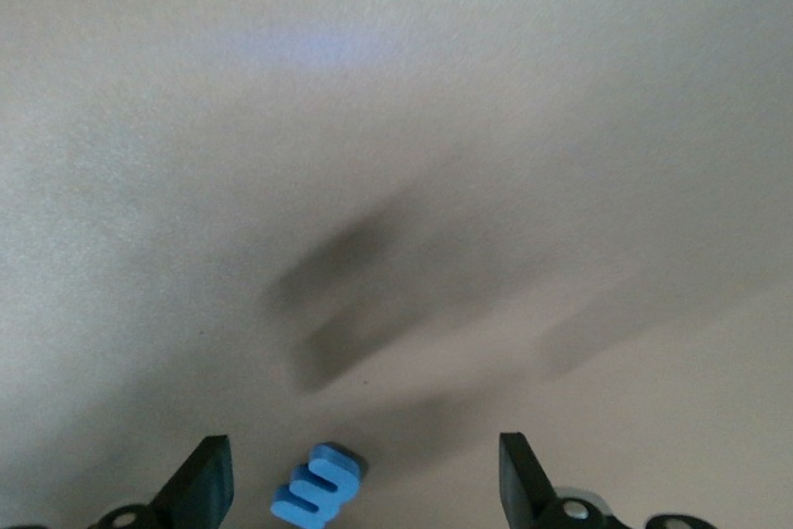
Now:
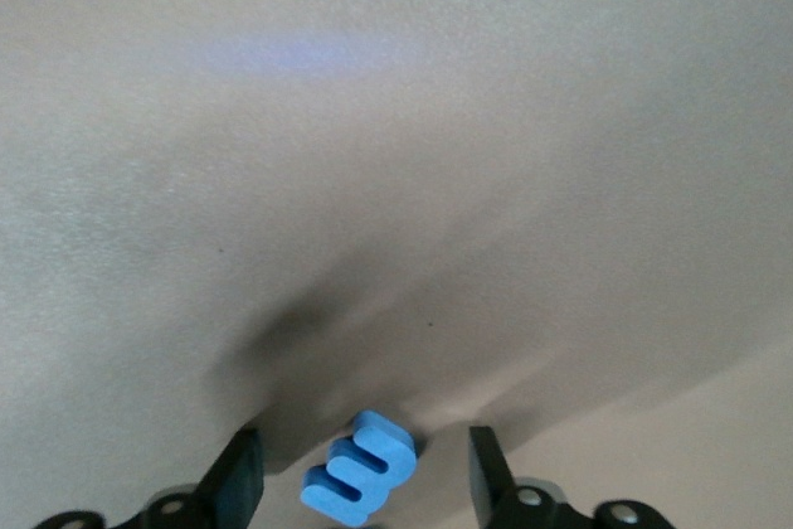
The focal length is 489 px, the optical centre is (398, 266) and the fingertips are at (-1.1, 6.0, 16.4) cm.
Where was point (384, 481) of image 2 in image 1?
[336, 498]
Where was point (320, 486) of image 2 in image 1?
[284, 502]
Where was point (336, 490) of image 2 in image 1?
[298, 504]
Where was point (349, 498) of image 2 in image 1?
[308, 510]
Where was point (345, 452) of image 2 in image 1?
[303, 477]
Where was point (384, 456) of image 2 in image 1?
[334, 481]
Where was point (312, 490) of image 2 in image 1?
[278, 505]
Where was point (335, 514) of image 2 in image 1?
[298, 522]
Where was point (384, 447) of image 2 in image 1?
[334, 474]
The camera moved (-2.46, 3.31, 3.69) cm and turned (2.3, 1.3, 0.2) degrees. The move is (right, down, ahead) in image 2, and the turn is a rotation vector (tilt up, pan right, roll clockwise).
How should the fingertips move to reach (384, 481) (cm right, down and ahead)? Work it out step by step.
Same point in image 1: (336, 498)
Lens distortion: small
Without the rotation = (336, 498) rotated by (-2.3, -1.3, -0.2) degrees = (324, 524)
Parallax in x = 324 - 384 = -60 px
Pixels from centre = 324 - 398 = -74 px
Depth = (focal length * move right - pixels from centre * move ahead) / parallax = (489 * (-2.46) - (-74) * 3.69) / (-60) = (-1202.94 - (-273.06)) / (-60) = -929.88 / (-60) = 15.5 cm
Right of the camera = (x - centre x) * depth / focal length = (384 - 398) * 15.5 / 489 = -0.4 cm
Down from the camera = (y - centre y) * depth / focal length = (481 - 266) * 15.5 / 489 = 6.8 cm
From the fingertips = (right, down, depth) - fingertips = (-0.4, 6.8, 15.5) - (-1.1, 6.0, 16.4) = (0.7, 0.8, -0.9) cm
If I closed now, would that point be between the fingertips? yes
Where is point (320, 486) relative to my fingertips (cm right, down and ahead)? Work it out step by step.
Same point in image 1: (284, 502)
Lens distortion: small
Without the rotation = (284, 502) rotated by (-2.3, -1.3, -0.2) degrees = (271, 529)
Parallax in x = 271 - 320 = -49 px
Pixels from centre = 271 - 398 = -127 px
Depth = (focal length * move right - pixels from centre * move ahead) / parallax = (489 * (-2.46) - (-127) * 3.69) / (-49) = (-1202.94 - (-468.63)) / (-49) = -734.31 / (-49) = 15.0 cm
Right of the camera = (x - centre x) * depth / focal length = (320 - 398) * 15.0 / 489 = -2.4 cm
Down from the camera = (y - centre y) * depth / focal length = (486 - 266) * 15.0 / 489 = 6.7 cm
From the fingertips = (right, down, depth) - fingertips = (-2.4, 6.7, 15.0) - (-1.1, 6.0, 16.4) = (-1.3, 0.7, -1.4) cm
If I closed now, would that point be between the fingertips? yes
